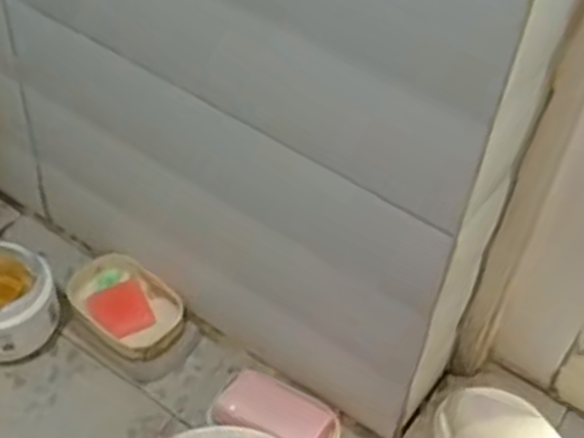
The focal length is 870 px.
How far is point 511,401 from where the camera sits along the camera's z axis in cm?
83.0

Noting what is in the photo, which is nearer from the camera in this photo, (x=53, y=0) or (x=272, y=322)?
(x=53, y=0)

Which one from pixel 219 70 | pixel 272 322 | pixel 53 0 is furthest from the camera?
pixel 272 322

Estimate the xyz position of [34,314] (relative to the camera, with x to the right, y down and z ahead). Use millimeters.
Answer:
(-247, 92, 841)

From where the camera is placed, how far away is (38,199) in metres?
0.987

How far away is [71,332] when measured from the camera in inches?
35.33

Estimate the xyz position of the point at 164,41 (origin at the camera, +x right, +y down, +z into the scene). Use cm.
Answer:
(-9.9, -13.8, 68.0)

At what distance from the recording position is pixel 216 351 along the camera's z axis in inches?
35.22

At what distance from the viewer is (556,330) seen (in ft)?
2.733

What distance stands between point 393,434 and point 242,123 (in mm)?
343

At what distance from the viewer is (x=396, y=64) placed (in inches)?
22.33

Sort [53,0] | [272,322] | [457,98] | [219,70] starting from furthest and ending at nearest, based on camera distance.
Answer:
1. [272,322]
2. [53,0]
3. [219,70]
4. [457,98]

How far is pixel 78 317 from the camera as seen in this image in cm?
90.1

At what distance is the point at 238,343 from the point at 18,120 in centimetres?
32.0

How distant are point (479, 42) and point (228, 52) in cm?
19.4

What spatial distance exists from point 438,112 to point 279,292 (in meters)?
0.304

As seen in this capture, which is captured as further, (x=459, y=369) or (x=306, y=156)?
(x=459, y=369)

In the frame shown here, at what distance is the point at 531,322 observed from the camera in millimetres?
841

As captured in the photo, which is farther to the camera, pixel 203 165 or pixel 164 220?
pixel 164 220

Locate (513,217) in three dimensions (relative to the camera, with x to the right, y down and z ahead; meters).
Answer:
(0.197, -0.001, 0.774)

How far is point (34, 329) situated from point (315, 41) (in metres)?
0.436

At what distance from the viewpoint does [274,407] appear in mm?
815

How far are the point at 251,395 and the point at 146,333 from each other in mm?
135
